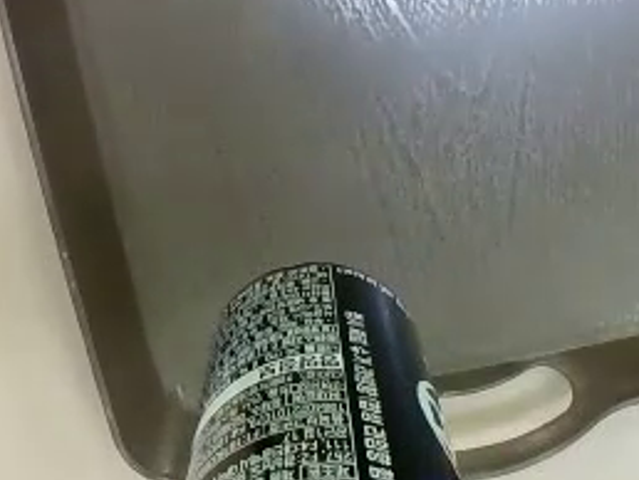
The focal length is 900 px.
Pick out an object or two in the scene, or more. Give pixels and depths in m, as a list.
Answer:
- Pepsi can (313, 434): 0.141 m

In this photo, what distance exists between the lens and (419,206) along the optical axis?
0.347 metres

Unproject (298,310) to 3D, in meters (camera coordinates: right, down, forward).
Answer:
(-0.004, 0.014, 0.180)

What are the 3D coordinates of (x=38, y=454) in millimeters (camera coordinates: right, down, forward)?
(-123, 93, 374)

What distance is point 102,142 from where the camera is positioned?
331 millimetres

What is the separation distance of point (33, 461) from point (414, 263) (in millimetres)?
187

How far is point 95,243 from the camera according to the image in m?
0.335

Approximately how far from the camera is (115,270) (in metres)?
0.343

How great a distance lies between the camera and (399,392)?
157 millimetres

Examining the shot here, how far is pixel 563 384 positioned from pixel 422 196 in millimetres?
102

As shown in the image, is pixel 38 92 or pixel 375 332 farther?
pixel 38 92

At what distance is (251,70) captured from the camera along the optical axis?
1.075 feet

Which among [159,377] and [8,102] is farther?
[159,377]

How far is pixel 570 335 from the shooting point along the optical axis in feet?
1.209

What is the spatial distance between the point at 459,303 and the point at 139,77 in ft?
0.506

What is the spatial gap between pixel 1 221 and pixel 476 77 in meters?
0.193

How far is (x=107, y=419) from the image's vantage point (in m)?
0.342

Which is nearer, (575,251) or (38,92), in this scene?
(38,92)
